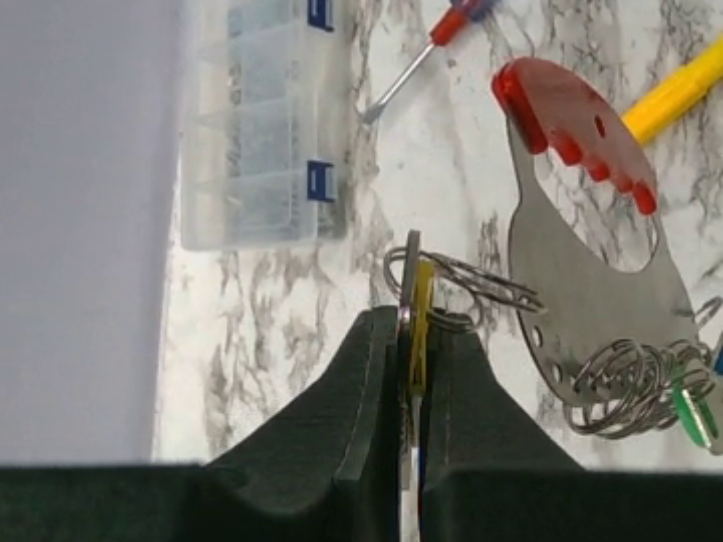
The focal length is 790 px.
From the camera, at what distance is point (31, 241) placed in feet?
2.052

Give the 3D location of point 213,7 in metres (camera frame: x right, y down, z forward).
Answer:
(-0.111, -0.201, 0.604)

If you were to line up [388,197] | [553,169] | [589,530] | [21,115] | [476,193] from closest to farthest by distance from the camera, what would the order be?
[589,530] → [553,169] → [476,193] → [388,197] → [21,115]

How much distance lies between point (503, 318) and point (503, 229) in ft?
0.174

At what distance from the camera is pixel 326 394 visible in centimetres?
10.3

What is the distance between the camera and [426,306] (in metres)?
0.128

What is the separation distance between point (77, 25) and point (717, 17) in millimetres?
481

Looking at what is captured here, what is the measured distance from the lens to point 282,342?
1.968 ft

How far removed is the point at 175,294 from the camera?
692mm

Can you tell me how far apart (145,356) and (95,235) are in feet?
0.375

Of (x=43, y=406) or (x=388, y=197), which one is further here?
(x=43, y=406)

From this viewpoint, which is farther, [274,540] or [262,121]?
[262,121]

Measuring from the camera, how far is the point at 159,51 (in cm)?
68.8

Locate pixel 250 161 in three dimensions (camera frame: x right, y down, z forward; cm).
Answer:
(-7.7, -7.7, 56.3)

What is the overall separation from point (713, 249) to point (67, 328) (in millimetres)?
493

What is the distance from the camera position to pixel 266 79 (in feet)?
1.822

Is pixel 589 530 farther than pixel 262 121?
No

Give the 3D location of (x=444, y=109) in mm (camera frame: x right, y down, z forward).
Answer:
(54, -104, 499)

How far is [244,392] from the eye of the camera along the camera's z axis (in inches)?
24.72

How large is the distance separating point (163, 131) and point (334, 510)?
2.204 feet

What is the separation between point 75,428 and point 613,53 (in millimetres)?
507

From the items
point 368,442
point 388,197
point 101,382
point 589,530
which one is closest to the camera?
point 589,530

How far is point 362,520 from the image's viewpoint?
7.4 cm
